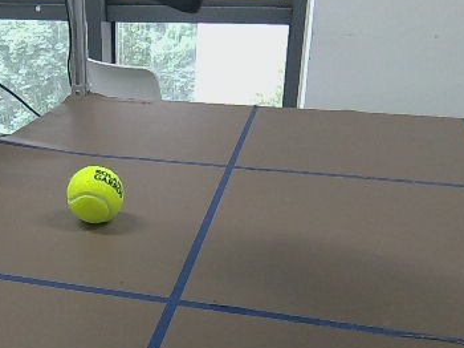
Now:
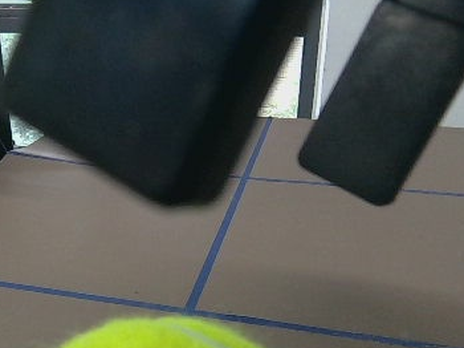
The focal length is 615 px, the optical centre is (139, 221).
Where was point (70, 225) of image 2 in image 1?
[55, 214]
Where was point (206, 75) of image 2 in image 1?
moved
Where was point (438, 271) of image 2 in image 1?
[421, 260]
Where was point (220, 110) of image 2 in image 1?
moved
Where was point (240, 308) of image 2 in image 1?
[225, 298]
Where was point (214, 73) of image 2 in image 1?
moved
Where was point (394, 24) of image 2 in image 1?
moved
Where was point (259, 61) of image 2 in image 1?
moved
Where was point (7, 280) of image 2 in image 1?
out of view
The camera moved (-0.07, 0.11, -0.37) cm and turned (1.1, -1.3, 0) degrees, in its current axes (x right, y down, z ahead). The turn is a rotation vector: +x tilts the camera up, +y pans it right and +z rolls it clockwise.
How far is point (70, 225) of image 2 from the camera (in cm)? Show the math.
Same point in image 1: (55, 214)
Lens distortion: small
With the camera's turn undone = (55, 214) rotated by (-1.1, 1.3, 0) degrees = (69, 226)
Shift in x = 69 - 70 = -1 px, too small to triangulate
Depth by eye ~ 77.3 cm
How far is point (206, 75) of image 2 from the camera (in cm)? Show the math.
Same point in image 1: it moved, so can't triangulate
Depth by eye ~ 11.4 cm
